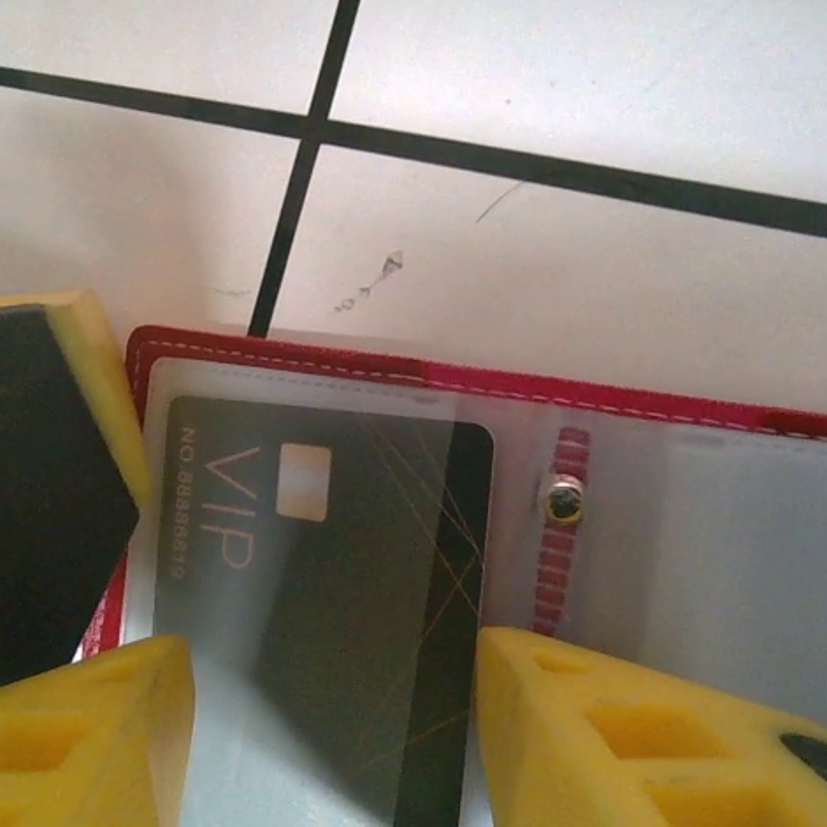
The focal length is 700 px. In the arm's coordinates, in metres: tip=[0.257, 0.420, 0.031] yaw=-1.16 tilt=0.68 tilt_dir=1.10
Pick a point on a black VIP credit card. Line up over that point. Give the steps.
Black VIP credit card: at (325, 599)
Spot straight below the gripper: (367, 645)
Offset right in the picture ≈ -0.006 m
Offset up in the picture ≈ 0.006 m
Picture right, in the arm's axes = (cos(yaw), sin(yaw)) = (cos(-1.16), sin(-1.16)) = (0.399, -0.917)
Picture up, in the arm's axes = (-sin(yaw), cos(yaw)) = (0.917, 0.399)
Move = offset right × picture right + offset up × picture up = -0.006 × (0.399, -0.917) + 0.006 × (0.917, 0.399) = (0.003, 0.008) m
Target = tip + move = (0.257, 0.420) + (0.003, 0.008) = (0.260, 0.428) m
Distance to move = √(0.003² + 0.008²) = 0.009 m
Lined up to begin with (within 0.02 m)? 0.009 < 0.02, so yes
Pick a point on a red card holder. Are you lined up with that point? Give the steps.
Red card holder: at (334, 357)
Spot straight below the gripper: (367, 645)
Offset right in the picture ≈ -0.004 m
Offset up in the picture ≈ 0.043 m
Picture right, in the arm's axes = (cos(yaw), sin(yaw)) = (cos(-1.16), sin(-1.16)) = (0.399, -0.917)
Picture up, in the arm's axes = (-sin(yaw), cos(yaw)) = (0.917, 0.399)
Move = offset right × picture right + offset up × picture up = -0.004 × (0.399, -0.917) + 0.043 × (0.917, 0.399) = (0.038, 0.021) m
Target = tip + move = (0.257, 0.420) + (0.038, 0.021) = (0.295, 0.441) m
Distance to move = √(0.038² + 0.021²) = 0.043 m
Lined up (within 0.02 m)? 0.043 ≥ 0.02, so no
